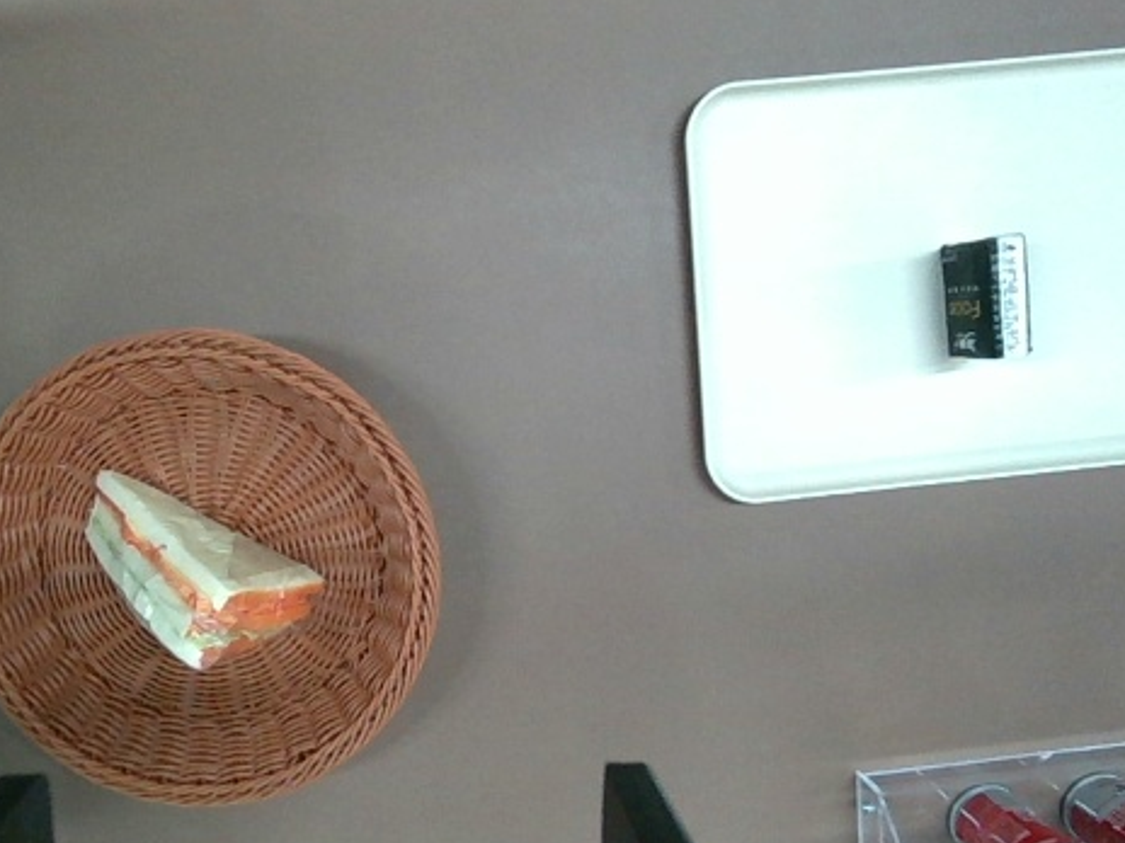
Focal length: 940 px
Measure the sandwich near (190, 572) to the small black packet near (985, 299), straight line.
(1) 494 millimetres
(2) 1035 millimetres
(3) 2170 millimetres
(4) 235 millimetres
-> 1
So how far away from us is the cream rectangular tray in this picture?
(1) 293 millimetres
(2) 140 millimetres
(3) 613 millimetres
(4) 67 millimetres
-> 3
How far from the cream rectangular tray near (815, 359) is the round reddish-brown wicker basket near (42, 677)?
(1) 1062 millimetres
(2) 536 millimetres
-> 2
